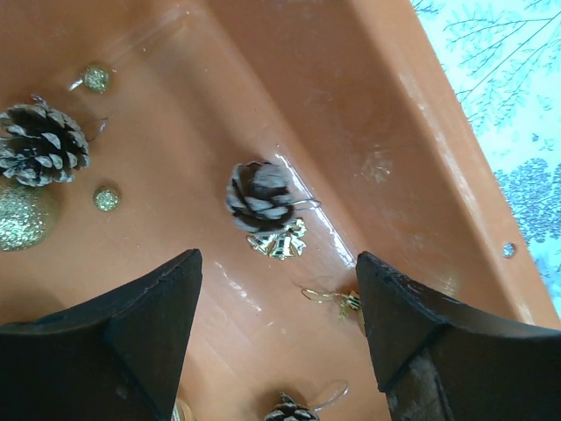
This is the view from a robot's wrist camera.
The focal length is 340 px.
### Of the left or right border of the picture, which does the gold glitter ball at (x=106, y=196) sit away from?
Right.

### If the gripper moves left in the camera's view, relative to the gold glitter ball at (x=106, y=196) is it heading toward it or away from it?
Toward it.

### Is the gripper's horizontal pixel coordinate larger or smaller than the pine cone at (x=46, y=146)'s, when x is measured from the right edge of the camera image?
Smaller.

